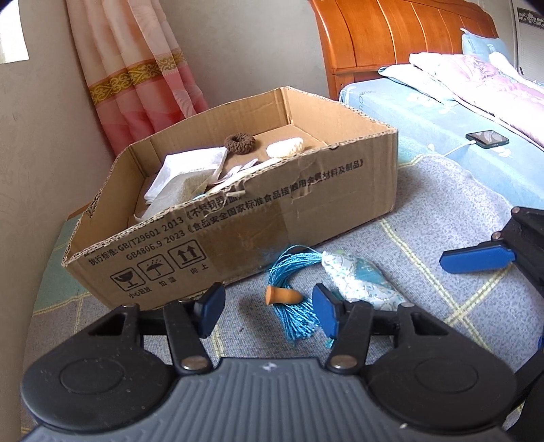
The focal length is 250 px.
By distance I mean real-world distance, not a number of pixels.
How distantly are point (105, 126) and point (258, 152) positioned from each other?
0.593 m

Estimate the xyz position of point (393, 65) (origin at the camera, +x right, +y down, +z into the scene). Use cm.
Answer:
(56.4, -73.5, 86.5)

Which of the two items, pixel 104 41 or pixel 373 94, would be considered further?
pixel 373 94

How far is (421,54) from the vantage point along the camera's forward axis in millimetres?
697

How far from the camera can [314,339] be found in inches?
5.62

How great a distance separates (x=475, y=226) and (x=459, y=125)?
595mm

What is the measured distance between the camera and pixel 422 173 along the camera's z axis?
22.9cm

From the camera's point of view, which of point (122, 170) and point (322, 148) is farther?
point (122, 170)

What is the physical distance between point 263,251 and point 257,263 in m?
0.011

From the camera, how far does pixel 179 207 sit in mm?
135

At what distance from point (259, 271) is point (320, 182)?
0.078 m

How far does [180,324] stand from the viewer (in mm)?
81

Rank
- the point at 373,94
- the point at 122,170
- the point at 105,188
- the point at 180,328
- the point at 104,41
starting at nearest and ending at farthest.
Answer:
the point at 180,328 → the point at 105,188 → the point at 122,170 → the point at 104,41 → the point at 373,94

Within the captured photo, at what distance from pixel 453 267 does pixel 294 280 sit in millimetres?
117

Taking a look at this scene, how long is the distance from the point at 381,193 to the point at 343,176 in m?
0.043

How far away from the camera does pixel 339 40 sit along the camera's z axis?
827 millimetres

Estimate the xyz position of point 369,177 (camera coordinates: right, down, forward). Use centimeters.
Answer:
(7.0, -3.5, 16.3)

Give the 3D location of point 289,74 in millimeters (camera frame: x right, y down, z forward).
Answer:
(98, -731, 1046)

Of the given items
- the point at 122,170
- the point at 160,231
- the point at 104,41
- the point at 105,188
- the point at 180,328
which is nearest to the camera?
the point at 180,328

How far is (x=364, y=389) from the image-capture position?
46mm

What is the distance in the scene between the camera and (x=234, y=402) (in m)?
0.043

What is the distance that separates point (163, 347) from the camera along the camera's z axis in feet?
0.515

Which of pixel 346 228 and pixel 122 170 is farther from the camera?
pixel 122 170
